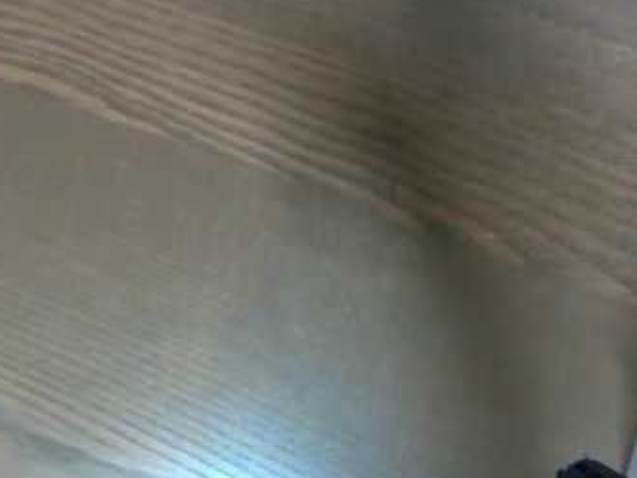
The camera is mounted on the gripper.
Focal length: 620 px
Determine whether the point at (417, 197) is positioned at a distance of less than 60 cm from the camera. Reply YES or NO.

YES

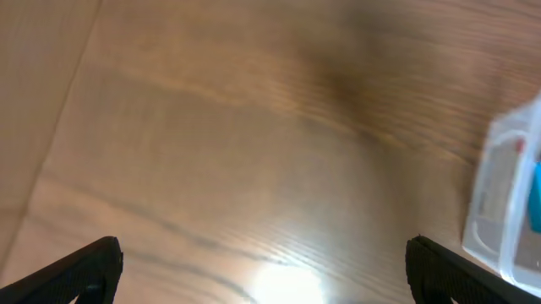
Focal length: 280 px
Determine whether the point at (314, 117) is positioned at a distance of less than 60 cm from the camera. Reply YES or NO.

YES

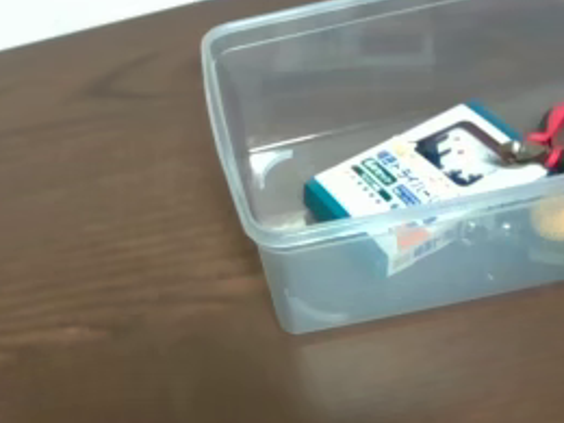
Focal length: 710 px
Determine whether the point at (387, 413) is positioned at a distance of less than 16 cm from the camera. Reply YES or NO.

NO

